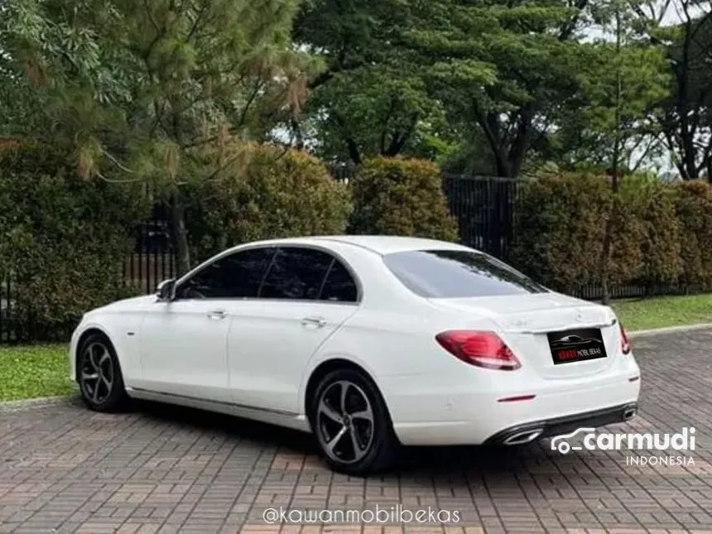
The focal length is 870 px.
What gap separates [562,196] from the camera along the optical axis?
16.2 meters

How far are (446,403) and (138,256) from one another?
7.63 meters

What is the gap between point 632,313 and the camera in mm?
15547

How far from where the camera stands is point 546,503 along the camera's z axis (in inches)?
199

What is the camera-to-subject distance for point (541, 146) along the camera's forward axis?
29.4 metres

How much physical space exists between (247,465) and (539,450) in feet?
6.83

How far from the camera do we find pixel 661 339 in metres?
12.5

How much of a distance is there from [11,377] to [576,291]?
37.0 feet

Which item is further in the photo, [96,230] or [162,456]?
[96,230]

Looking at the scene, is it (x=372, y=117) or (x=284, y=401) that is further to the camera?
(x=372, y=117)

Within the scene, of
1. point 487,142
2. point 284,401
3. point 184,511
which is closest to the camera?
point 184,511

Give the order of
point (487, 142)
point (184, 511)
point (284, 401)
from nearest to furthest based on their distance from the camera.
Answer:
point (184, 511) < point (284, 401) < point (487, 142)

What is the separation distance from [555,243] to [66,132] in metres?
9.39

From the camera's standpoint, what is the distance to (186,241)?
11.8 metres

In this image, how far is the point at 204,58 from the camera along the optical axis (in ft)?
33.7

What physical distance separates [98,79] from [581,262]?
32.7 feet

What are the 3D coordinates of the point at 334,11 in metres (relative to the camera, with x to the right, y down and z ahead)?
(-0.48, -5.87, 19.94)

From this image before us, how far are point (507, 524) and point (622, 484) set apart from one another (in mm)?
1136

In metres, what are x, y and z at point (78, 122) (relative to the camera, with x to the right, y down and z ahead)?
(-3.07, -1.60, 9.60)

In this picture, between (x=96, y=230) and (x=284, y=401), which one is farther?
(x=96, y=230)

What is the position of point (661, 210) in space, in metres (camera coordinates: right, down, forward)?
(6.21, -1.14, 17.66)

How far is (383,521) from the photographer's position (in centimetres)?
476

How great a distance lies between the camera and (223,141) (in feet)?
33.7
